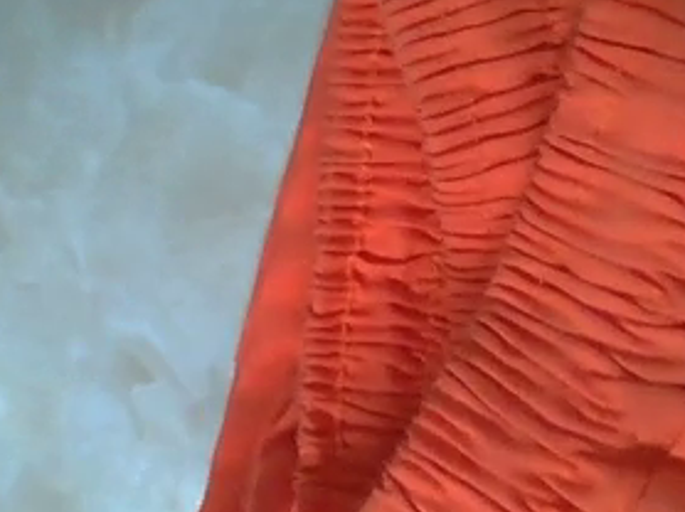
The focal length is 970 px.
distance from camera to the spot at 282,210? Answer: 228 millimeters
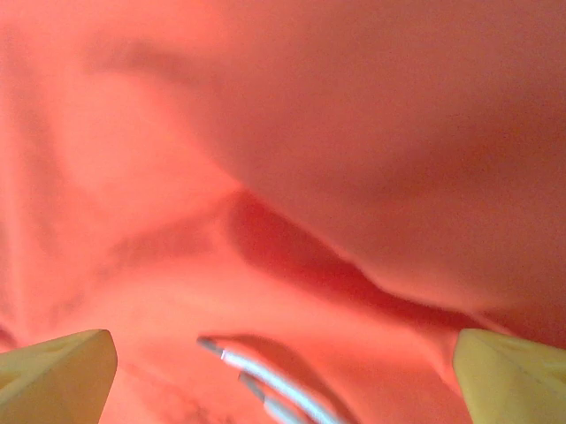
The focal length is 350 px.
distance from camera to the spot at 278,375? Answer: 138 millimeters
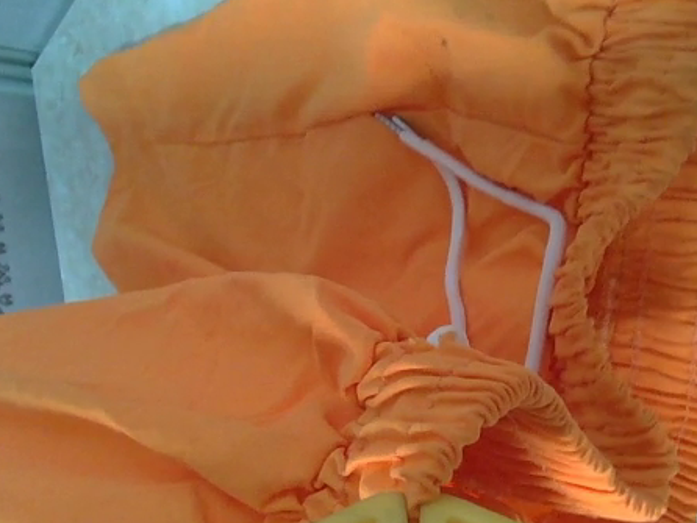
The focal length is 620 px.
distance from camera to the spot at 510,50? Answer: 219 millimeters
